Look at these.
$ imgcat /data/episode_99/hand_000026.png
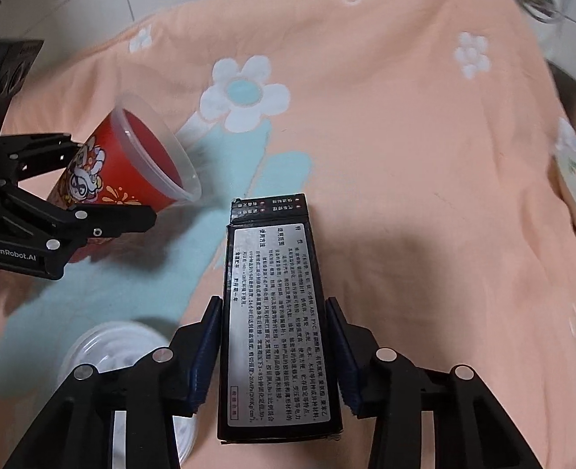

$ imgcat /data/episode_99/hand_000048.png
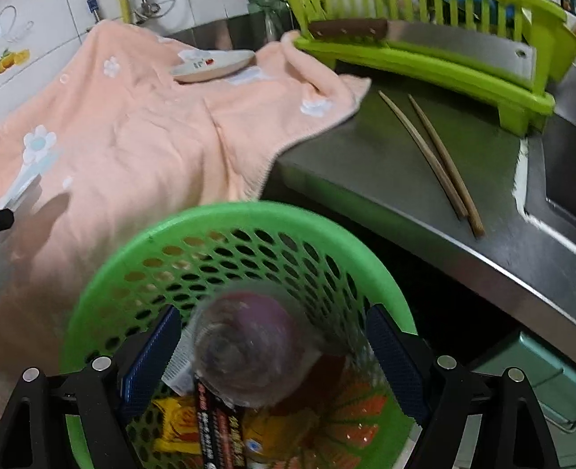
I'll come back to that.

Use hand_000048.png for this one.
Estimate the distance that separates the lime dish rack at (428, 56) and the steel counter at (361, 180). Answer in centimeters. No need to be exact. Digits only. 21
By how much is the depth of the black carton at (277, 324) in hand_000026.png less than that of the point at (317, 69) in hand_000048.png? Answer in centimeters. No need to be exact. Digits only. 20
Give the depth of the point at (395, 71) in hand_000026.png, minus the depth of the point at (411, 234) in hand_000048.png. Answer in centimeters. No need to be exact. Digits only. 4
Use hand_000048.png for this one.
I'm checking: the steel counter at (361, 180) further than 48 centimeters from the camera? No
